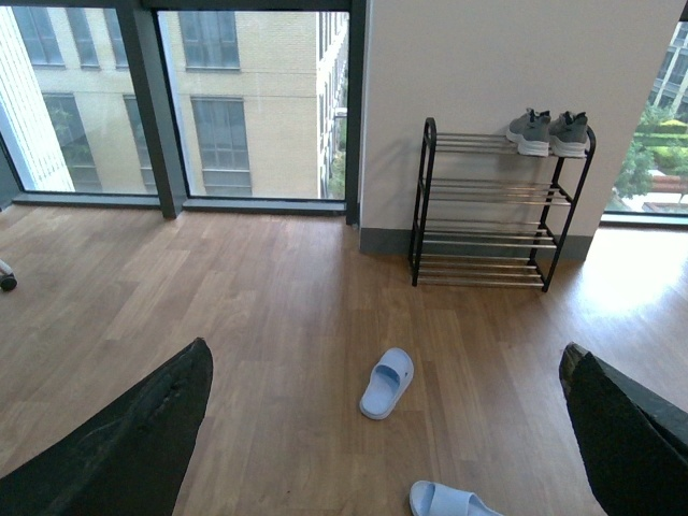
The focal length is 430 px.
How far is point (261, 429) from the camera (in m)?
0.919
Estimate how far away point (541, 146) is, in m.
1.231
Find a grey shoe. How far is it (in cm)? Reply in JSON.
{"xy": [527, 131], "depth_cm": 123.1}
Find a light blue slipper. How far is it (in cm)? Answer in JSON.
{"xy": [392, 373], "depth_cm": 101.0}
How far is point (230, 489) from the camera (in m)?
0.803
